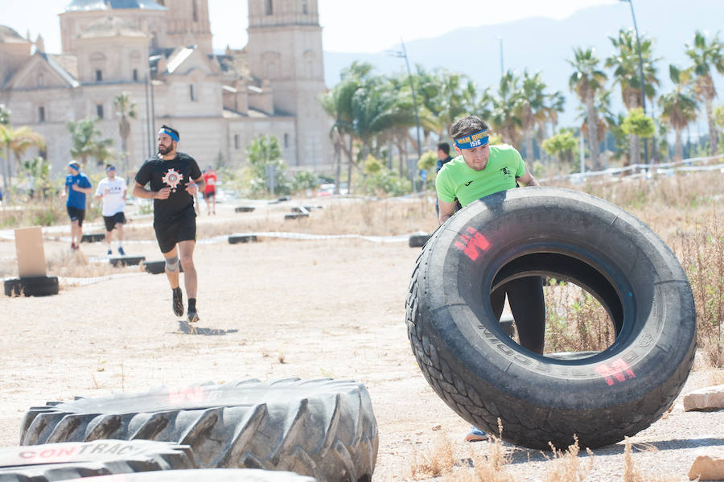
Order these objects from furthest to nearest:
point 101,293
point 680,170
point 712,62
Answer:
point 712,62
point 680,170
point 101,293

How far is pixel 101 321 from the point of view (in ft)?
33.1

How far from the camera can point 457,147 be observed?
5.43 meters

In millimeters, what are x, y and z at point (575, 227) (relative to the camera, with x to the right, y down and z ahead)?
(996, -64, 4711)

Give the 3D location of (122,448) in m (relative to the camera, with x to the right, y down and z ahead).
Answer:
(-0.77, 0.67, 3.27)

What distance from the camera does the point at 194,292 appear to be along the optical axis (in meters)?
9.66

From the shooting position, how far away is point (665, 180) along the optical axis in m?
21.0

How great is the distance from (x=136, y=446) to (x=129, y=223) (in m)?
29.1

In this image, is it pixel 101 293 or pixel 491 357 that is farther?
pixel 101 293

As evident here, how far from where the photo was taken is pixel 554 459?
12.2 ft

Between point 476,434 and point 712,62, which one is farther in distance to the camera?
point 712,62

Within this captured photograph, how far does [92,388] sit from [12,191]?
2728 cm

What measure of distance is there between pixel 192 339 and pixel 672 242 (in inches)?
173

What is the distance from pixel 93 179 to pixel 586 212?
3068cm

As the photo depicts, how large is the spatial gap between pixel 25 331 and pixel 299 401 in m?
6.52

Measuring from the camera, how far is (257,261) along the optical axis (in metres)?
17.2

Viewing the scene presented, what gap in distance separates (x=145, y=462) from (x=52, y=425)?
42.7 inches

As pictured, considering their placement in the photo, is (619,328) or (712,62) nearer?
(619,328)

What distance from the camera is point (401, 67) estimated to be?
255 feet

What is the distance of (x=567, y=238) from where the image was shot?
4746mm

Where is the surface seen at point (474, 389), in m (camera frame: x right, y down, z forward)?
(0.47, 0.61, 4.20)

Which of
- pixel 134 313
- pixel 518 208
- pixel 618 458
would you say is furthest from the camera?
pixel 134 313

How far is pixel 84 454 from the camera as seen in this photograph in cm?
322
